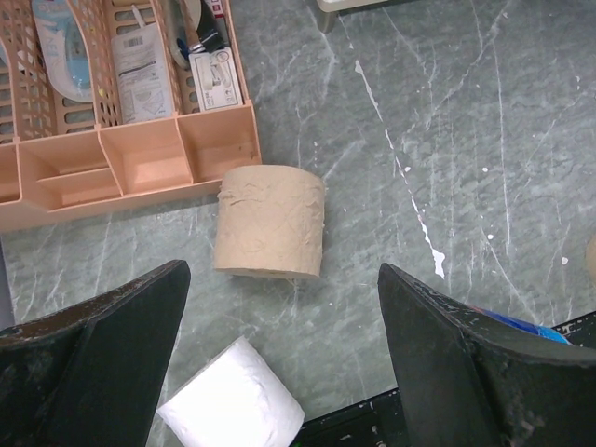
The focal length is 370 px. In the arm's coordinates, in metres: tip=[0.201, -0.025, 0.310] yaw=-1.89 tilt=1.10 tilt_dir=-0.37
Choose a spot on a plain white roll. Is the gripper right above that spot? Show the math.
Plain white roll: at (235, 404)
Where the gripper would land: (275, 296)
Error right in the image ≈ -0.038 m
Error up in the image ≈ -0.099 m
Image right, in the arm's axes = (cos(yaw), sin(yaw)) = (cos(-1.89), sin(-1.89)) = (-0.314, -0.949)
Image up, in the arm's axes = (-sin(yaw), cos(yaw)) = (0.949, -0.314)
Move = error right × image right + error up × image up = -0.038 × (-0.314, -0.949) + (-0.099) × (0.949, -0.314) = (-0.082, 0.067) m
New position = tip + move = (0.201, -0.025) + (-0.082, 0.067) = (0.119, 0.042) m
Length of the move = √((-0.082)² + 0.067²) = 0.106 m
Lined up (within 0.02 m)? 0.106 ≥ 0.02, so no
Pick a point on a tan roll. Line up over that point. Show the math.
Tan roll: at (272, 205)
Where the gripper would land: (275, 296)
Error right in the image ≈ -0.008 m
Error up in the image ≈ 0.085 m
Image right, in the arm's axes = (cos(yaw), sin(yaw)) = (cos(-1.89), sin(-1.89)) = (-0.314, -0.949)
Image up, in the arm's axes = (-sin(yaw), cos(yaw)) = (0.949, -0.314)
Move = error right × image right + error up × image up = -0.008 × (-0.314, -0.949) + 0.085 × (0.949, -0.314) = (0.083, -0.019) m
New position = tip + move = (0.201, -0.025) + (0.083, -0.019) = (0.284, -0.044) m
Length of the move = √(0.083² + (-0.019)²) = 0.085 m
Lined up to begin with (within 0.02 m)? 0.085 ≥ 0.02, so no
